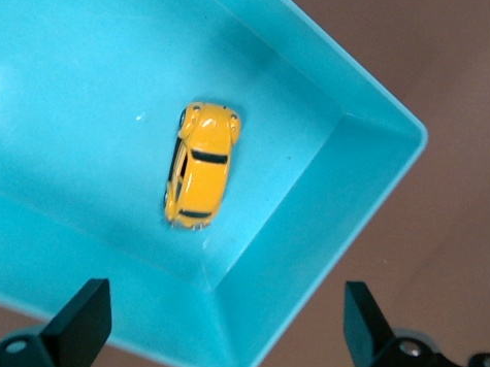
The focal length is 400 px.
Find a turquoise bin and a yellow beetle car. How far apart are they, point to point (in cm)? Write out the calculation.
Turquoise bin: at (85, 14), depth ≈ 29.5 cm
Yellow beetle car: at (208, 133), depth ≈ 31.8 cm
Difference across the image ≈ 12.5 cm
Depth difference = 31.8 − 29.5 = 2.3 cm
Total distance = √(difference across the image² + depth difference²) = √(12.5² + 2.3²) = 12.7 cm
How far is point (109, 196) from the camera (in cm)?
33.7
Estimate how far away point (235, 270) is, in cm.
38.5
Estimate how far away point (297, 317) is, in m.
0.437
